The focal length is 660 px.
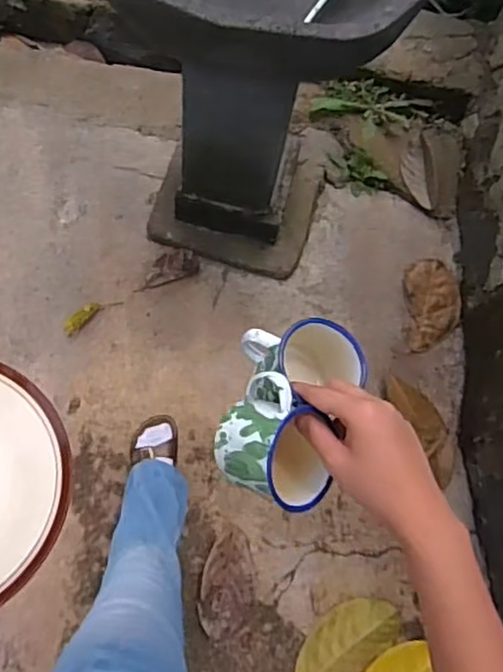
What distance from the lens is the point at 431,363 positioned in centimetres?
151.6

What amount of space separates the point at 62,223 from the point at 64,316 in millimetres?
242

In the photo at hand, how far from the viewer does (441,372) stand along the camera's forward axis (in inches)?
59.40

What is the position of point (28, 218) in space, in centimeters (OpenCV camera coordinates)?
(-54.3, -28.7, 153.0)

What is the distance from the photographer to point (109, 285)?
1.501m

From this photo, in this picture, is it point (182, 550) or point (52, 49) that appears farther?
point (52, 49)

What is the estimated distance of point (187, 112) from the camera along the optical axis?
1.173m

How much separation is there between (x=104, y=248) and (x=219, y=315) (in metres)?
0.319

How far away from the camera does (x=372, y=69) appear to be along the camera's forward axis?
5.473 ft

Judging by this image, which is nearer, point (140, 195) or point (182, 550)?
point (182, 550)

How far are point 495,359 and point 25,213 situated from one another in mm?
1093

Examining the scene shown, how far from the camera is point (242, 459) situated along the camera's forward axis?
1.697 feet

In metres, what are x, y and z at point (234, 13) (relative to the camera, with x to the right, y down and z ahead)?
(-0.021, -0.404, 0.775)

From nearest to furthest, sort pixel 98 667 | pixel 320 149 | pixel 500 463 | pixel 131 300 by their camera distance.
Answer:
pixel 98 667 → pixel 500 463 → pixel 131 300 → pixel 320 149

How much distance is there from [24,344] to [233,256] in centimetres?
52.0

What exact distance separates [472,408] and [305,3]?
0.895 m

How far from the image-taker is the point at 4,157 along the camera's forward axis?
157.1 centimetres

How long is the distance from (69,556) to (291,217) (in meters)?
0.883

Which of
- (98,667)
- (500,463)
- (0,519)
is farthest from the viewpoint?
(500,463)

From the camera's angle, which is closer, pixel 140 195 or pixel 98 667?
pixel 98 667

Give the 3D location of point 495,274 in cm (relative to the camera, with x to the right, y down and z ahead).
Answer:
(50.4, -13.5, 141.2)

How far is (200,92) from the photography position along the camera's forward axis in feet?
3.642

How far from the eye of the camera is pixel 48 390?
1405mm
